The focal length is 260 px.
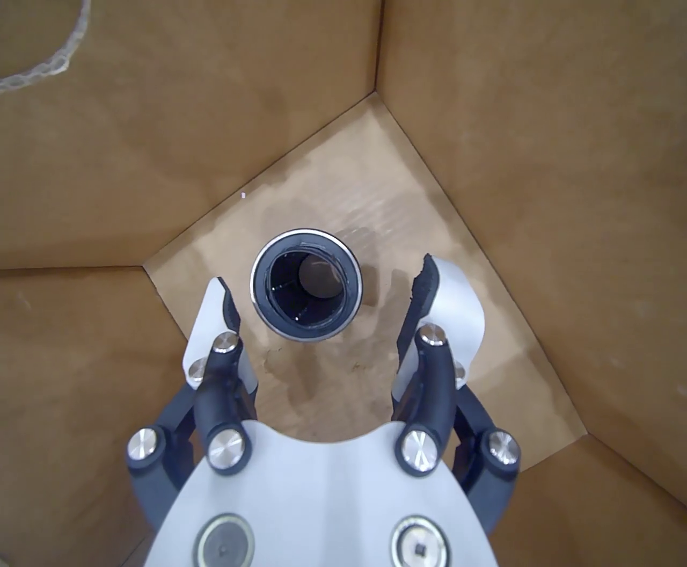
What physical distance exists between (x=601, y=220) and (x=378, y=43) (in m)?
0.14

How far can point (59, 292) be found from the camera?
126 millimetres

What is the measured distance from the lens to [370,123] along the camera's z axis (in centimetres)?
16.9

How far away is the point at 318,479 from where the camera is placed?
54mm

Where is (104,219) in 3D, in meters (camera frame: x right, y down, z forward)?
(-0.117, -0.027, 0.125)

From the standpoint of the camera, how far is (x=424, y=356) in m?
0.08

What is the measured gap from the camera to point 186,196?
150mm

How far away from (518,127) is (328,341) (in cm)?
15.5

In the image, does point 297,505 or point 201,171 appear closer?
point 297,505

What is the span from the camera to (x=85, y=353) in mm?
122

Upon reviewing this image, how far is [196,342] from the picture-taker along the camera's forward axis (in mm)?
92

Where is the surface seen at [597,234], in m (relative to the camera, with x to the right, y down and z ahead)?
(0.093, -0.013, 0.083)

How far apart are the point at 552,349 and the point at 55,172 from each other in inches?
10.55

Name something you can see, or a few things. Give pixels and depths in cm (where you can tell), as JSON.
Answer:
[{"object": "black cylinder", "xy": [305, 287]}, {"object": "cardboard box", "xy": [538, 160], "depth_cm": 9.0}]

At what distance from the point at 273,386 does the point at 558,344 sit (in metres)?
0.19

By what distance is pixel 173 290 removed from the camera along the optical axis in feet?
0.62

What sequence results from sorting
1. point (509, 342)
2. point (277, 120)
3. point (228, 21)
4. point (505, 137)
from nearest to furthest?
point (228, 21)
point (505, 137)
point (277, 120)
point (509, 342)

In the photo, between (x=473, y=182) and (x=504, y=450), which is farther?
(x=473, y=182)
